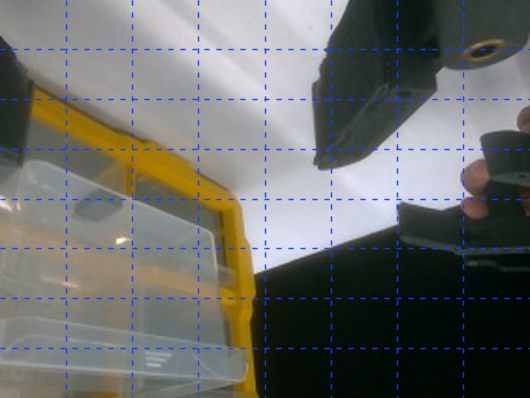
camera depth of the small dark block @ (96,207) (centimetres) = 19
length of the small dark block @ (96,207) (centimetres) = 2
